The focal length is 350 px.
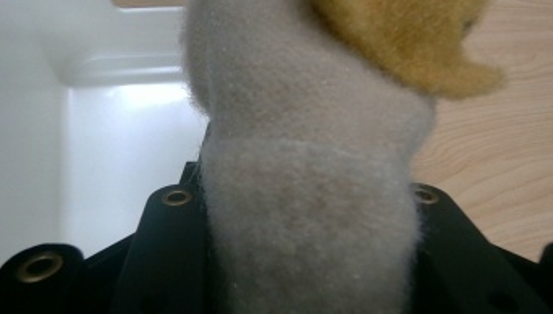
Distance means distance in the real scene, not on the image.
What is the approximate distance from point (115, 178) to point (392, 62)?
0.812 feet

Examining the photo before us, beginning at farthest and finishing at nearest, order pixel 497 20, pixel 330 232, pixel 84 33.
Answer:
pixel 497 20 > pixel 84 33 > pixel 330 232

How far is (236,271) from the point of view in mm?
67

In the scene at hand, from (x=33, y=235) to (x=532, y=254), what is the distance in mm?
394

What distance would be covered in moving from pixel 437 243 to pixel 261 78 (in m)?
0.046

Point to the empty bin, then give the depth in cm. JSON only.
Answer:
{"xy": [12, 117], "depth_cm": 21.5}

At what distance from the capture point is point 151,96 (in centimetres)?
28.1

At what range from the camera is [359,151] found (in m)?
0.067

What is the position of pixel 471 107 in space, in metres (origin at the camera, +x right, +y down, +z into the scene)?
(0.177, -0.045, 0.328)

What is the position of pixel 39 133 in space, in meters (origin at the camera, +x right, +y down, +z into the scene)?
(-0.170, -0.017, 0.240)

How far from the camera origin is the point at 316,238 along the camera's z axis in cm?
6.4

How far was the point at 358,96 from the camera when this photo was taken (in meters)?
0.068

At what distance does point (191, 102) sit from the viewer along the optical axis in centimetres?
28.6

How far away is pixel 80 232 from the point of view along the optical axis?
0.255 m

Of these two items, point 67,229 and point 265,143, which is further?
point 67,229

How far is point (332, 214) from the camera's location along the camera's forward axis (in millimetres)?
64

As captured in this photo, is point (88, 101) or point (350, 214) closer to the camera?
point (350, 214)
